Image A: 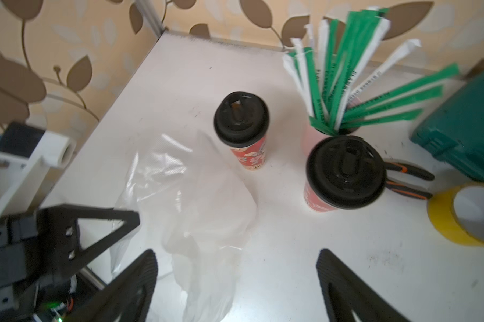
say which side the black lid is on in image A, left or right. right
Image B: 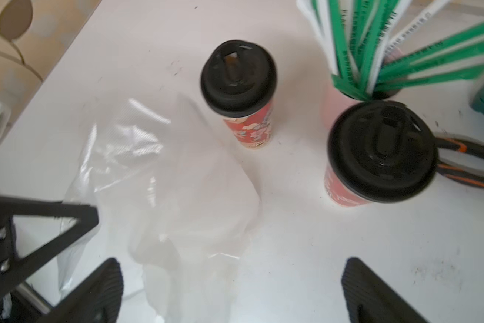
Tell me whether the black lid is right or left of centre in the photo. right
